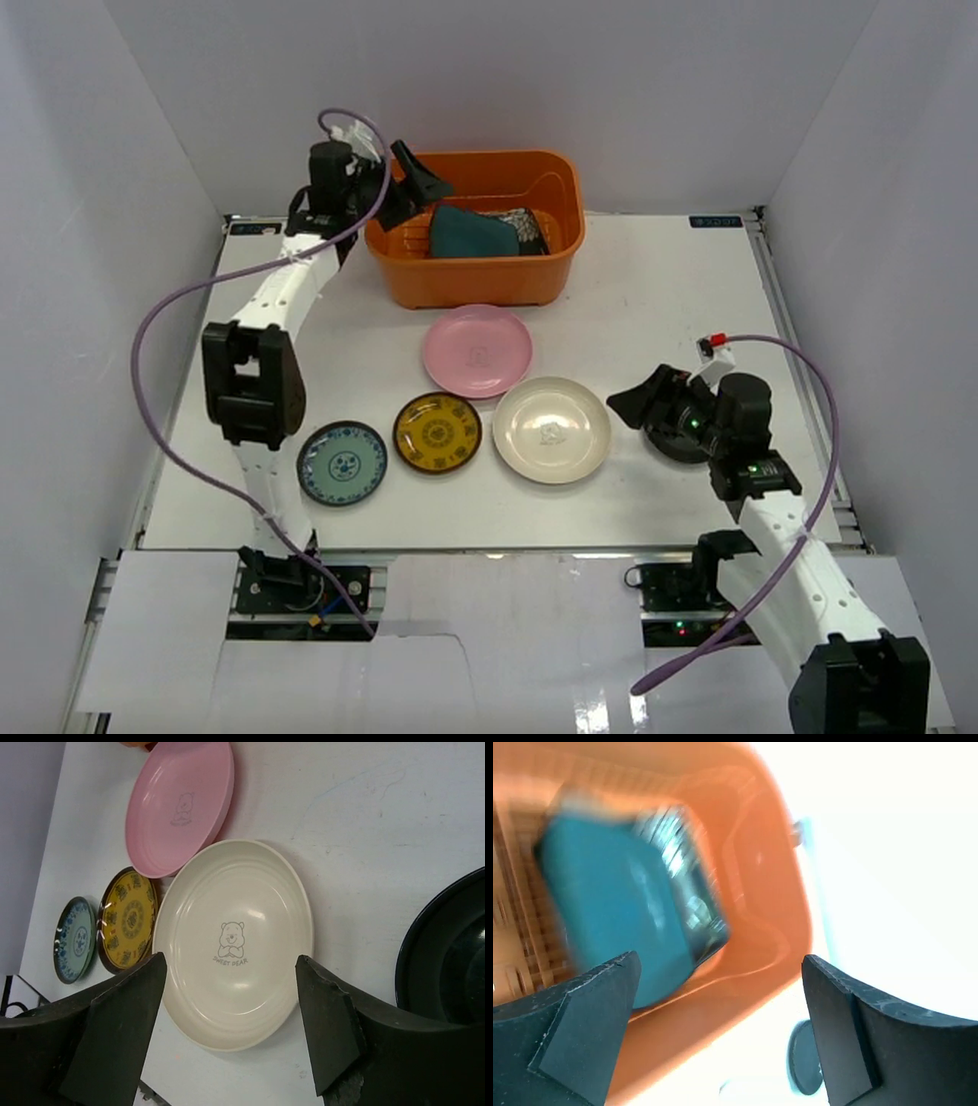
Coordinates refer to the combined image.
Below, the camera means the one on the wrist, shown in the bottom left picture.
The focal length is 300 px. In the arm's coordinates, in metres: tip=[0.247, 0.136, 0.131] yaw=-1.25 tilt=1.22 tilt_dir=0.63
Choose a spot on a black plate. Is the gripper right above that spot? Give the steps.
Black plate: at (446, 962)
Where the gripper would land: (324, 974)
Offset right in the image ≈ 0.082 m
Offset up in the image ≈ 0.003 m
Image right, in the arm's axes = (cos(yaw), sin(yaw)) = (cos(-1.25), sin(-1.25)) = (0.315, -0.949)
Image up, in the arm's axes = (-sin(yaw), cos(yaw)) = (0.949, 0.315)
Move = offset right * image right + offset up * image up = 0.082 * (0.315, -0.949) + 0.003 * (0.949, 0.315) = (0.029, -0.077) m
New position = tip + move = (0.247, 0.136) + (0.029, -0.077) = (0.276, 0.059) m
Length of the move = sqrt(0.029^2 + (-0.077)^2) = 0.082 m
Lined up (within 0.02 m)? 0.082 >= 0.02, so no
